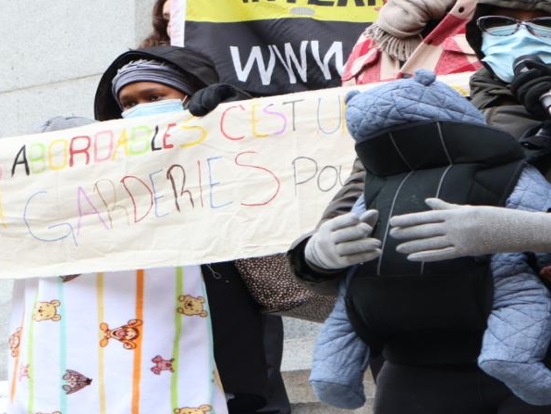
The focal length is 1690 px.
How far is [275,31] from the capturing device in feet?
23.5

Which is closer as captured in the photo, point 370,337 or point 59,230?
point 370,337

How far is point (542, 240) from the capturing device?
353 cm

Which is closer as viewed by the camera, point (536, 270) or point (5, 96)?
point (536, 270)

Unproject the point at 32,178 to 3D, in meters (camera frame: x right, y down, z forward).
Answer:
(-0.81, -0.10, 5.75)

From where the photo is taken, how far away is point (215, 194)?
5405mm

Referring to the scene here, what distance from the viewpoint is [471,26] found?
4.11 meters

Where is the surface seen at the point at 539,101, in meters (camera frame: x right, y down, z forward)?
(0.59, -0.24, 3.78)

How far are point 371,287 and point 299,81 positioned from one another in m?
3.49

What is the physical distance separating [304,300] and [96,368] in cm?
64

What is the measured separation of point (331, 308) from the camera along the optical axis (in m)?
5.12

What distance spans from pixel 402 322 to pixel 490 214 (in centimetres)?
32

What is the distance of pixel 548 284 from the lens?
146 inches

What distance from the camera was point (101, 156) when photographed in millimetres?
5565

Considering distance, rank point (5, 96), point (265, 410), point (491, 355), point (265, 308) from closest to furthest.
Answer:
1. point (491, 355)
2. point (265, 308)
3. point (265, 410)
4. point (5, 96)

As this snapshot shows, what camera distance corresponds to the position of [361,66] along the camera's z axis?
5.37 m

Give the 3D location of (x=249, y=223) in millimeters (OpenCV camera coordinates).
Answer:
(-82, 52, 5319)

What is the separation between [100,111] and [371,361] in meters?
1.79

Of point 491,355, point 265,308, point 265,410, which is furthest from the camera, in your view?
point 265,410

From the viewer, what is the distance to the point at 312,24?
7.08 metres

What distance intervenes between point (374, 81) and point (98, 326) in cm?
114

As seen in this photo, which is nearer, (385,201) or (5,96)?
(385,201)

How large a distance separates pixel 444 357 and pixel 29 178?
2424 millimetres
